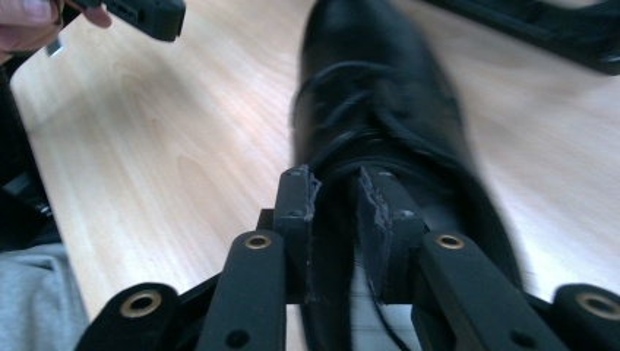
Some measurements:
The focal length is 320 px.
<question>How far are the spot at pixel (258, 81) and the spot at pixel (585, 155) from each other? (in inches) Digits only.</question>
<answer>9.3</answer>
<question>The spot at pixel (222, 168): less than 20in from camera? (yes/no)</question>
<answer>Yes</answer>
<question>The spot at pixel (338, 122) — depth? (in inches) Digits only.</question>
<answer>5.3</answer>
